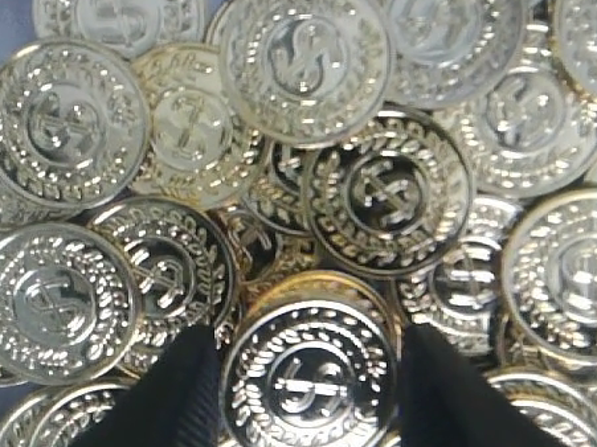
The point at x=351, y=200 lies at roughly 13 centimeters from the camera.
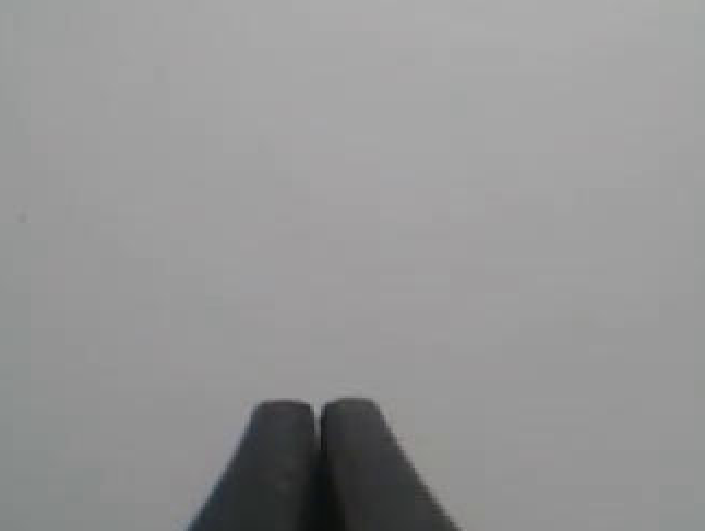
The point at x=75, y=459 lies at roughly 55 centimeters from the camera.
